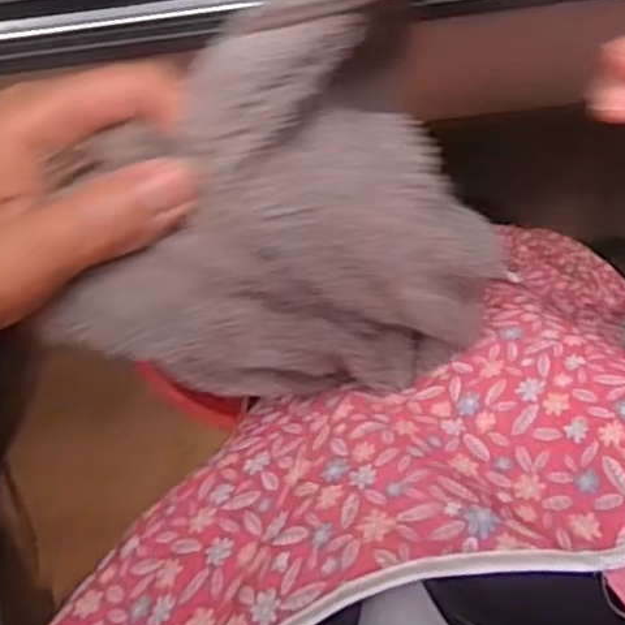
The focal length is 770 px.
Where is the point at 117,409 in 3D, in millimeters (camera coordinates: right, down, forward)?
(-346, 163, 1564)

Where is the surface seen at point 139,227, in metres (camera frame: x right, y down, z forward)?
(-0.049, -0.027, 0.237)

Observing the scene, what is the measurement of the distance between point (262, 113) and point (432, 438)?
0.140 meters

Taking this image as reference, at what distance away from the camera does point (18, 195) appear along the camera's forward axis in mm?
244

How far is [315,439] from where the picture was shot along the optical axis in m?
0.319

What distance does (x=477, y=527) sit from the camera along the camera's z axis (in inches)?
9.79

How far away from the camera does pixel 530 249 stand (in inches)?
23.64

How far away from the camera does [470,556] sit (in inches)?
9.54

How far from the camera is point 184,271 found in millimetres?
250

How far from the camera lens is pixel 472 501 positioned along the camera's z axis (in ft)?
0.841

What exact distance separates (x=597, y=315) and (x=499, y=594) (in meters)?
0.205

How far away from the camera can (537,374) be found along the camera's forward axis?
0.304 m

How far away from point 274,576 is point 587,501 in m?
0.102

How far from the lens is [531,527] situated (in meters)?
0.254

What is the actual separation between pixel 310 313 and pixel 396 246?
38 mm

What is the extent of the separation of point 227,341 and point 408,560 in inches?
3.45

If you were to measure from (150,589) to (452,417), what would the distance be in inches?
4.73

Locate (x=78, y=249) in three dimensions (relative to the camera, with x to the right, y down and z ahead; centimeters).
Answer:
(-6.6, -2.0, 23.6)
